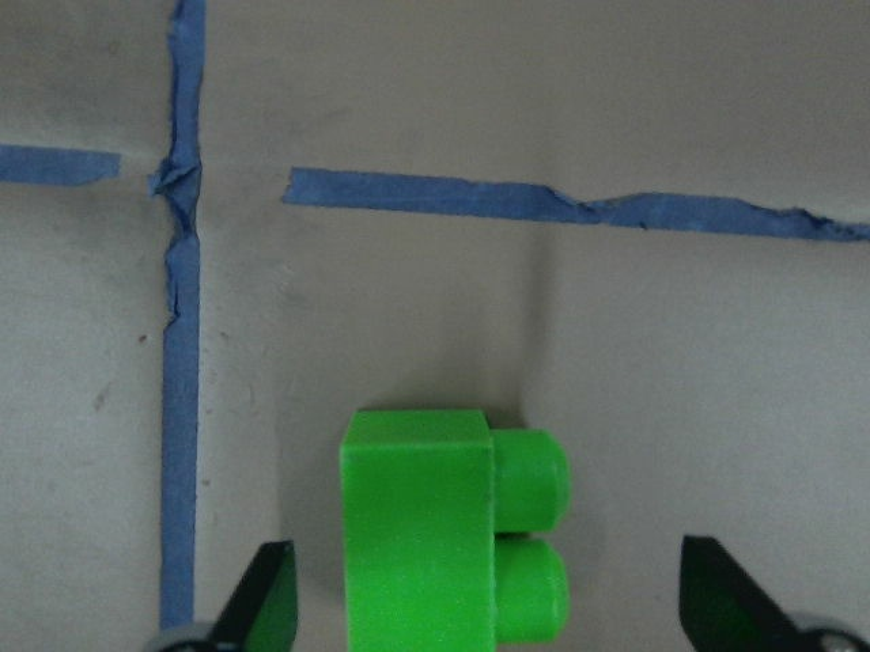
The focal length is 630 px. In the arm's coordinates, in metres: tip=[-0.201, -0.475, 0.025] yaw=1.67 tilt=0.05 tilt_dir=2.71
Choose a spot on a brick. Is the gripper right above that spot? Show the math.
Brick: at (423, 535)
Going straight down, the gripper lands at: (484, 553)
Error right in the image ≈ -0.016 m
Error up in the image ≈ 0.006 m
Image right, in the arm's axes = (cos(yaw), sin(yaw)) = (cos(1.67), sin(1.67)) = (-0.099, 0.995)
Image up, in the arm's axes = (-sin(yaw), cos(yaw)) = (-0.995, -0.099)
Move = error right × image right + error up × image up = -0.016 × (-0.099, 0.995) + 0.006 × (-0.995, -0.099) = (-0.004, -0.017) m
New position = tip + move = (-0.201, -0.475) + (-0.004, -0.017) = (-0.205, -0.492) m
Length of the move = √((-0.004)² + (-0.017)²) = 0.017 m
Lined up (within 0.02 m)? 0.017 < 0.02, so yes
